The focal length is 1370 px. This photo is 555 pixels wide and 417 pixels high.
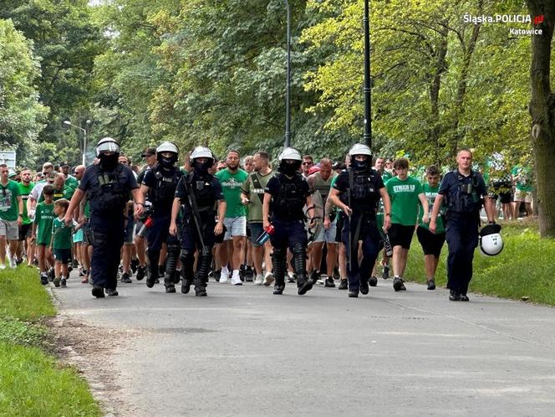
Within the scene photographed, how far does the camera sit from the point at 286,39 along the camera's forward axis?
46500 millimetres

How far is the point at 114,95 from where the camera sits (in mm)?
75500

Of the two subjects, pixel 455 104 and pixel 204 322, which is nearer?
pixel 204 322

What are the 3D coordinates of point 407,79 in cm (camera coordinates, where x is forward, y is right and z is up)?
(3362, 319, 315)

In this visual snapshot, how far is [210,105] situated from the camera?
48812 mm

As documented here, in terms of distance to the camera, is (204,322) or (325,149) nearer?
(204,322)

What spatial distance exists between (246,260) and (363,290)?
499 centimetres

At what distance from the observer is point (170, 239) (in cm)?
1719

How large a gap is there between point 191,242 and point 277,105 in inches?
1127

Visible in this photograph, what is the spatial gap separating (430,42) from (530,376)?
2427cm

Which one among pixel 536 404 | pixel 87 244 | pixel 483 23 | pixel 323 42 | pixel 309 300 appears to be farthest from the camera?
pixel 323 42

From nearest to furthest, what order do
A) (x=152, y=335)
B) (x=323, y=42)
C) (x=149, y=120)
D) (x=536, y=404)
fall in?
(x=536, y=404)
(x=152, y=335)
(x=323, y=42)
(x=149, y=120)

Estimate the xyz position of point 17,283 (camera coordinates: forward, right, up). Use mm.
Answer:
(18094, -3427, -988)

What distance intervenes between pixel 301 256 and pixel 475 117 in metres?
14.3

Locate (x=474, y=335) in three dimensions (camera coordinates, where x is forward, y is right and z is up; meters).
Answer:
(12.07, 1.73, -1.12)

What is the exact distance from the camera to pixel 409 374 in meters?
9.19

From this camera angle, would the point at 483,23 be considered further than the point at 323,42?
No

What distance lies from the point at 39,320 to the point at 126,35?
193ft

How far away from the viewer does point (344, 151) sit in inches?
1688

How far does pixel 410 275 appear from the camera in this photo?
73.7ft

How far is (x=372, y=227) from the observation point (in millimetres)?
16984

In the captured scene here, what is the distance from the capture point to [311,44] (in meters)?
43.5

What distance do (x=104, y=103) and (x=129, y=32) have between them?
20.7 ft
